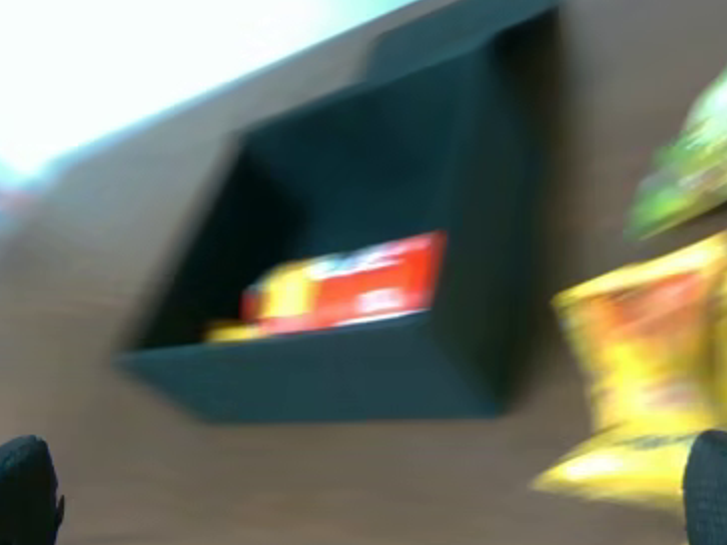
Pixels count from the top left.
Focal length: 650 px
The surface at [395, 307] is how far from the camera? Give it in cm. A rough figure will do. 27 cm.
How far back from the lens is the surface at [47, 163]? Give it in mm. 1036 mm.
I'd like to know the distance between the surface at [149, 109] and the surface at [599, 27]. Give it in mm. 648 mm.
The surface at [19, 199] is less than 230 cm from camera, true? Yes.
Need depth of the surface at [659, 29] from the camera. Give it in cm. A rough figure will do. 39 cm.
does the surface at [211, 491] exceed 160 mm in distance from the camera Yes.
